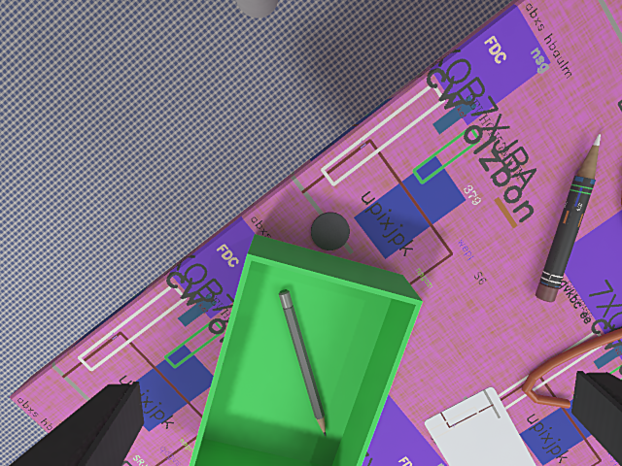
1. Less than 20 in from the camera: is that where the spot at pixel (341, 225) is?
Yes.
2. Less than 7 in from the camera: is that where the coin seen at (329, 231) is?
No.
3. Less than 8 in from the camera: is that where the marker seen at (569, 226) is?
No.
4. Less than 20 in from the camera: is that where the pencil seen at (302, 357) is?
Yes.
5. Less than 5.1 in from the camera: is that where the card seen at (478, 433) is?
No.
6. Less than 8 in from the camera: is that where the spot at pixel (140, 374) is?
No.
